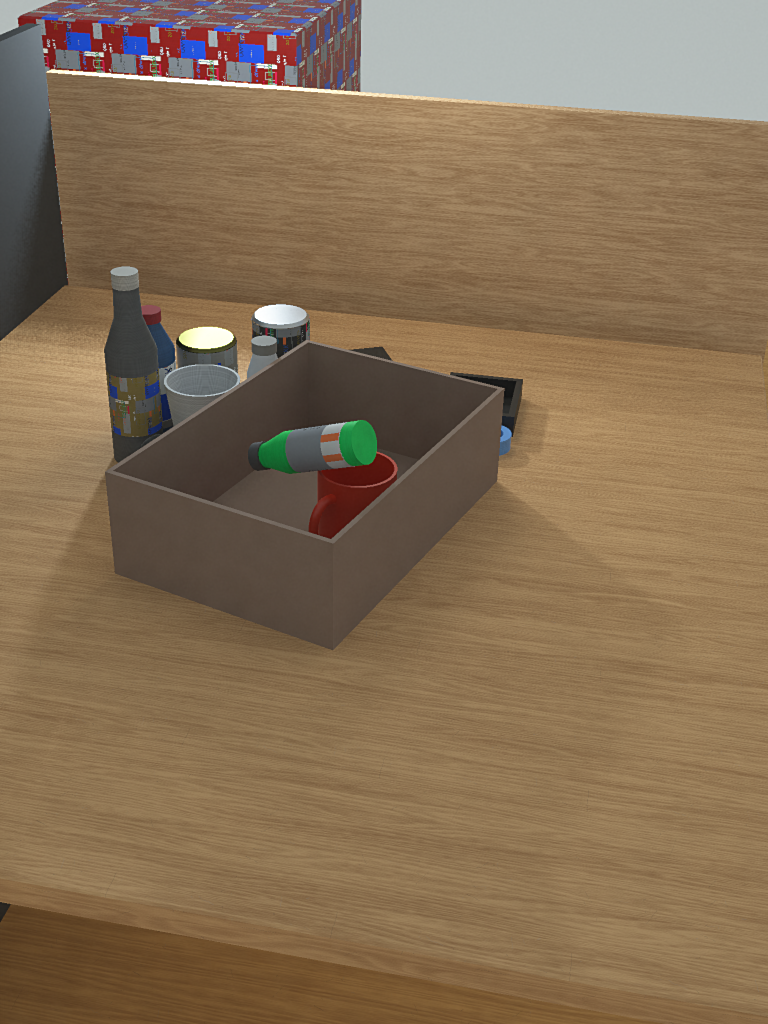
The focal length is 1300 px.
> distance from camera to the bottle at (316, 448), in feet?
Roughly 4.3 feet.
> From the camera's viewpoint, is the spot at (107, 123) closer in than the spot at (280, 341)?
No.
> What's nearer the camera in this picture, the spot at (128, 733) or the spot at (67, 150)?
The spot at (128, 733).
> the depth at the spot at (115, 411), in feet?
Roughly 4.9 feet.
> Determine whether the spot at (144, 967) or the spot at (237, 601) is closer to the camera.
The spot at (237, 601).
